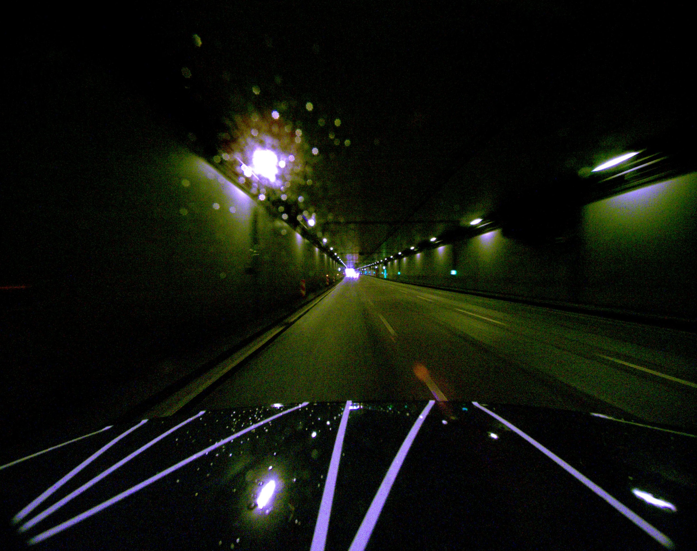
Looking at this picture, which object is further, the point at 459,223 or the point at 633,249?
the point at 459,223

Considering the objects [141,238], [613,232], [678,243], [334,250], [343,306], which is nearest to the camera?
[141,238]

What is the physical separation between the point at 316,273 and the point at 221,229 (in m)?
17.4

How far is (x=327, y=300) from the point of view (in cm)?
1644

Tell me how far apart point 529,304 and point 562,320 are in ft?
9.42

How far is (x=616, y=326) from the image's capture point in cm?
707

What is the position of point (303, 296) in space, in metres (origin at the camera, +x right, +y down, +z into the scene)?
(-2.97, 1.18, 15.58)

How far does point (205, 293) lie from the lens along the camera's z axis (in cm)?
576

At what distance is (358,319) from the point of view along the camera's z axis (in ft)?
29.6

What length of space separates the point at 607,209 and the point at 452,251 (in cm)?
1338

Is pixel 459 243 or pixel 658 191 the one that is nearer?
pixel 658 191

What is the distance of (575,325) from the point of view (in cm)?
730

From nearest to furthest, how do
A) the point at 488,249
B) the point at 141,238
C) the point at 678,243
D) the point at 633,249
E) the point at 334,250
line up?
the point at 141,238, the point at 678,243, the point at 633,249, the point at 488,249, the point at 334,250

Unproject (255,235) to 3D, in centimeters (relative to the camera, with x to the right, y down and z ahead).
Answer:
(-337, -153, 877)

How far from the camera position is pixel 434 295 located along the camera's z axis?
58.2 feet

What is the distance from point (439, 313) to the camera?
9953 mm

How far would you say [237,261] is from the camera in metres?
7.36

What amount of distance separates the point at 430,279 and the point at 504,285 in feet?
45.3

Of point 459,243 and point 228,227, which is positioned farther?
point 459,243

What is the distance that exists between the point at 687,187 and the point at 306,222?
50.3 ft

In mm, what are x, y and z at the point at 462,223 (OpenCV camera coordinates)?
(7739, -3780, 16888)

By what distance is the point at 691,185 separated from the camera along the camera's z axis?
6.51 m

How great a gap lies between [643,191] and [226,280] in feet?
42.1
